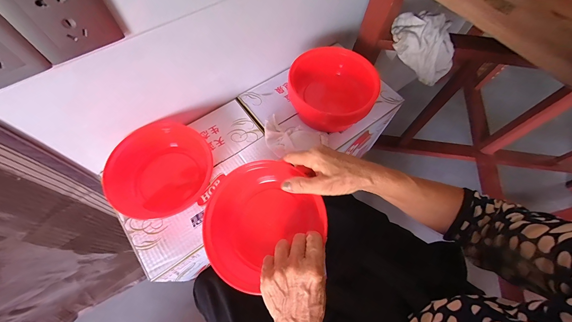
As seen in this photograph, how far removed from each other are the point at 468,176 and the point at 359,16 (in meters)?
1.009

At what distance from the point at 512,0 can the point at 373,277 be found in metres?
0.427

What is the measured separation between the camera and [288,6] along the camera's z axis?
2.122 ft

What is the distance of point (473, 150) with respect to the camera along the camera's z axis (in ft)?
3.120

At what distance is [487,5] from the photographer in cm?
34.3

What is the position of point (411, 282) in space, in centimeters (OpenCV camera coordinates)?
(17.7, 17.2, 35.4)

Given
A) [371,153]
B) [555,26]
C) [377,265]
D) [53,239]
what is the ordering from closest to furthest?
1. [555,26]
2. [377,265]
3. [53,239]
4. [371,153]

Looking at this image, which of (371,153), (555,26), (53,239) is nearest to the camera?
(555,26)

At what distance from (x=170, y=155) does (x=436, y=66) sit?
0.612 metres

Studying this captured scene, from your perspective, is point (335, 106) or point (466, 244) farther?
point (335, 106)

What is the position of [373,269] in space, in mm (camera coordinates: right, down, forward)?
(145, 178, 413)

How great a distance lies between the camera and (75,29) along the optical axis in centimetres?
27.6

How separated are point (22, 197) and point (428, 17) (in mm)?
819

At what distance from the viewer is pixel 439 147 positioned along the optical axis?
972 mm

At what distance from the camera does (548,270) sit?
243 millimetres

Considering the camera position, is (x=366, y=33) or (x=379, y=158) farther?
(x=379, y=158)

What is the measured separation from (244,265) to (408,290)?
9.09 inches

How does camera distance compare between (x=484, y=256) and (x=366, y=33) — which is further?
(x=366, y=33)

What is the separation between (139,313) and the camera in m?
0.845

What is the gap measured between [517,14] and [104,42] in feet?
1.704

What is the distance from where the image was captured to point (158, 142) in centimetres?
45.3

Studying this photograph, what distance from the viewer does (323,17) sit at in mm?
623

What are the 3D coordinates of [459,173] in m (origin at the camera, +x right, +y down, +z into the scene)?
(0.824, 0.058, 1.188)
